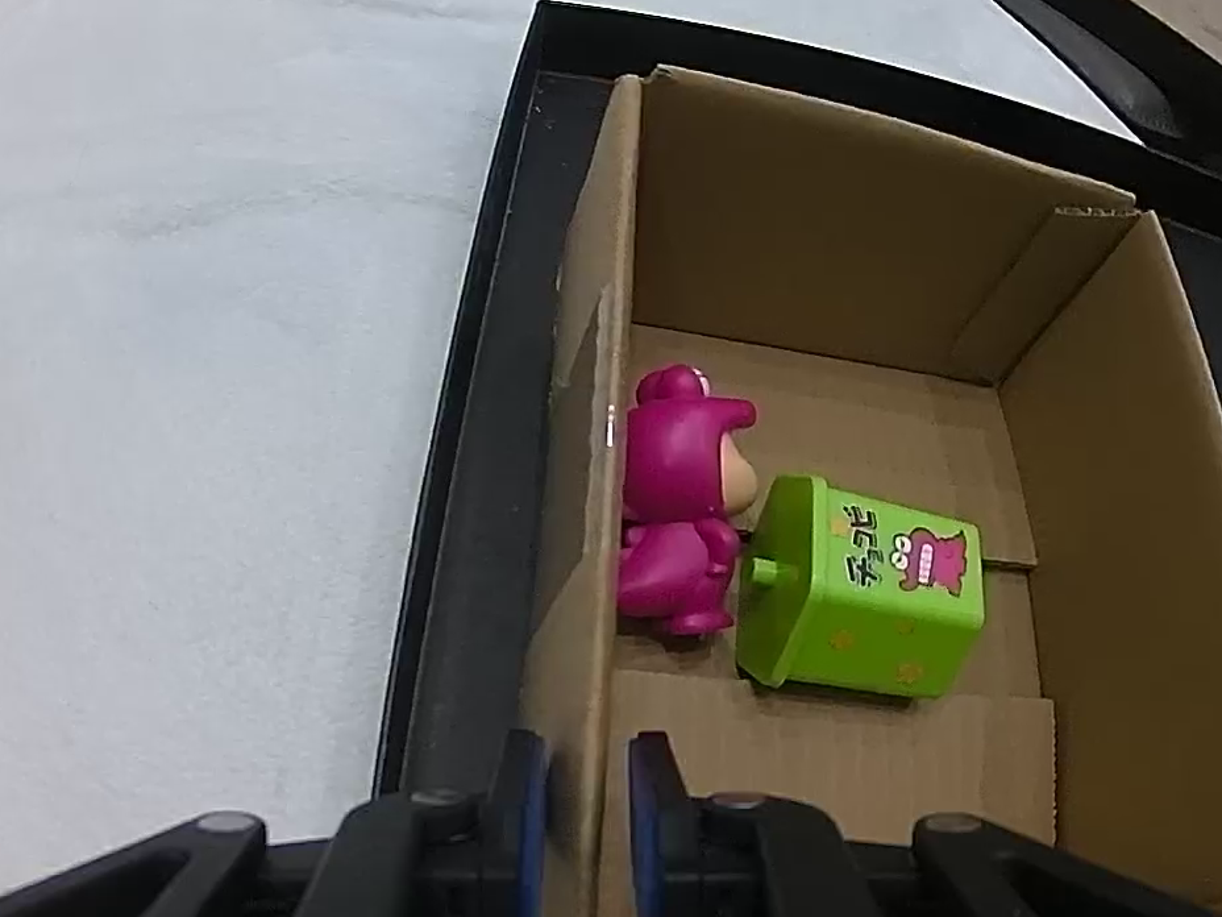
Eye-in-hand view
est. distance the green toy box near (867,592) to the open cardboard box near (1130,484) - 8.5 cm
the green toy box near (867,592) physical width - 5.9 cm
